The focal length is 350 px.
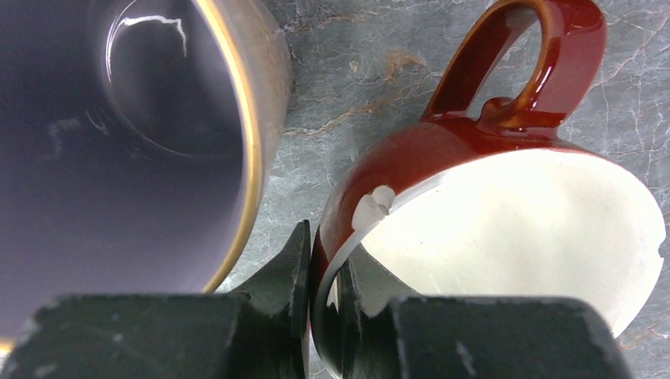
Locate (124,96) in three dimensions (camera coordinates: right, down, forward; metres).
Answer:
(-0.094, -0.041, 0.155)

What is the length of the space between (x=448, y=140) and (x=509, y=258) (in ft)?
0.265

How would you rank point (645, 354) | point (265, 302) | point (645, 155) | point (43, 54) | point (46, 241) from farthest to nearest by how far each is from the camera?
1. point (645, 354)
2. point (645, 155)
3. point (43, 54)
4. point (46, 241)
5. point (265, 302)

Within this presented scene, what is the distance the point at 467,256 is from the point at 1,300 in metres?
0.159

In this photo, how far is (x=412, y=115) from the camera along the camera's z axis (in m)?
0.173

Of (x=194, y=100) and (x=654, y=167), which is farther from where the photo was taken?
(x=654, y=167)

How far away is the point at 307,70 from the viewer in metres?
0.162

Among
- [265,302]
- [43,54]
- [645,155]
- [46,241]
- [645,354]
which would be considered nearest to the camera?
[265,302]

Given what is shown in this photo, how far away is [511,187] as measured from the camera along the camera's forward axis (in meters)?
0.142

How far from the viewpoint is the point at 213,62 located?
15.5cm

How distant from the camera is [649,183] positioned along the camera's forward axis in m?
0.198

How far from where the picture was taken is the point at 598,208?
11.2 cm

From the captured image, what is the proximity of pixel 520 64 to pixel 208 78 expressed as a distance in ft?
0.476

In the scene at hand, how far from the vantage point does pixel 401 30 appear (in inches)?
6.22

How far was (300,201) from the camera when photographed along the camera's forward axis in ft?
0.616

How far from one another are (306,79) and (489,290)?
12.4cm

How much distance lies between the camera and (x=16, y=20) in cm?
13.5

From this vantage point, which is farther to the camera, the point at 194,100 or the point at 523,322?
the point at 194,100

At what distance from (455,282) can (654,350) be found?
0.208m

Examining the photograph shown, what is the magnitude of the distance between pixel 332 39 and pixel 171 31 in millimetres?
69

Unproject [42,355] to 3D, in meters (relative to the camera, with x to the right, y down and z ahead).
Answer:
(-0.026, 0.015, 0.030)

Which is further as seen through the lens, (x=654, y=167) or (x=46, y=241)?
(x=654, y=167)

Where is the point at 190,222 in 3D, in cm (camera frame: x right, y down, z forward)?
(-4.8, 1.1, 11.7)
